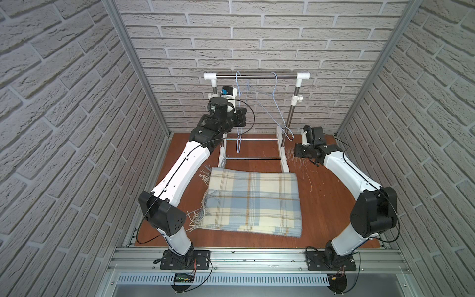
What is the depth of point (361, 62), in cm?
89.4
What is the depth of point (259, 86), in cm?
100.3
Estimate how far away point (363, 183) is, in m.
0.49
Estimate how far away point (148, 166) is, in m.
1.04
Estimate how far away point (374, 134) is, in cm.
92.8
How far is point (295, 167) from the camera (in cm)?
106.4
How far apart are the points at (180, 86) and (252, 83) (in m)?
0.41
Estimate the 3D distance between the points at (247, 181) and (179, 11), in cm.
81.6
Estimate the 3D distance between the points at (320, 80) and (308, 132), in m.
0.43
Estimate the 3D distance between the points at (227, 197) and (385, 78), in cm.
95.5
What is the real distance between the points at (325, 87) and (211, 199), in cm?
86.5
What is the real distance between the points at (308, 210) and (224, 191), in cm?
43.8
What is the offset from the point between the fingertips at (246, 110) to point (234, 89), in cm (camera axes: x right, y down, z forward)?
-4.5, -5.1, -10.1
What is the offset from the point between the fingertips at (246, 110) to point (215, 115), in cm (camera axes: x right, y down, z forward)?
-9.6, 6.2, -20.0
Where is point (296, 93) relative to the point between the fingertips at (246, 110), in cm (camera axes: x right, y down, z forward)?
22.7, -8.8, 7.1
